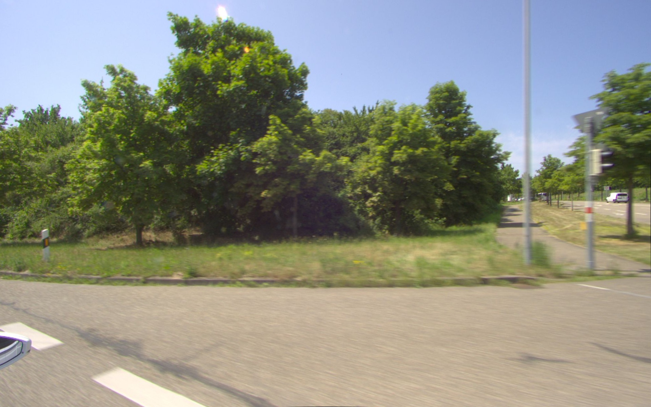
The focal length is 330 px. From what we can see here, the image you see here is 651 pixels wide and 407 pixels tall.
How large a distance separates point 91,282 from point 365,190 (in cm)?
1486

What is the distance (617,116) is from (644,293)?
32.3 feet

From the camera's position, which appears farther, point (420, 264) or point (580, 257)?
point (580, 257)

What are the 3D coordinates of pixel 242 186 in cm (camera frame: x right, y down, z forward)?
(-358, -97, 1432)

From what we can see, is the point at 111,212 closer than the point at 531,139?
No

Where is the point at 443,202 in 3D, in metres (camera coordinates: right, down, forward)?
(8.60, -0.47, 24.29)

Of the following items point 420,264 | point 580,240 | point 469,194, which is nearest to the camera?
point 420,264

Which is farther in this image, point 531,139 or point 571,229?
point 571,229

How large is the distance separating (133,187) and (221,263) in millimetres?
7701

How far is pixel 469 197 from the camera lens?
24.6 m

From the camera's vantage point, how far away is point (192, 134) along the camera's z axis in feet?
55.4

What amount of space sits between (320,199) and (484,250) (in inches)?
476

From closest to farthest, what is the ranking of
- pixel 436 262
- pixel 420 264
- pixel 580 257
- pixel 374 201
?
pixel 420 264 < pixel 436 262 < pixel 580 257 < pixel 374 201

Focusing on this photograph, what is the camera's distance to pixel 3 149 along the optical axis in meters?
16.0

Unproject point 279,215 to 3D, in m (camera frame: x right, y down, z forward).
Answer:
(-2.71, 0.30, 19.30)

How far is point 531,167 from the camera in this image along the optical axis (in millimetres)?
8106

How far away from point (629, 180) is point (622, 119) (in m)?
2.71

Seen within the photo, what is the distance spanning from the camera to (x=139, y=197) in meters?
13.4

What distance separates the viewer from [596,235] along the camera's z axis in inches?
653

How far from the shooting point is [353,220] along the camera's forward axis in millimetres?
19920

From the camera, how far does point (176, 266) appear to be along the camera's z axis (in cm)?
784

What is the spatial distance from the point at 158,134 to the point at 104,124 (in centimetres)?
319

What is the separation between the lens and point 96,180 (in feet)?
47.3
